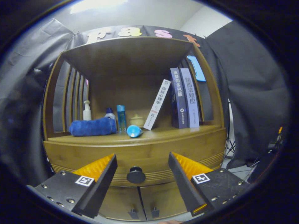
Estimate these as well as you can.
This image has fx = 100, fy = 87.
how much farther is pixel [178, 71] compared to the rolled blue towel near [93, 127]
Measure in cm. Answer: 7.5
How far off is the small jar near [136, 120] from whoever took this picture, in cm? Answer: 46.2
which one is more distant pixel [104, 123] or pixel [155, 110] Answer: pixel [155, 110]
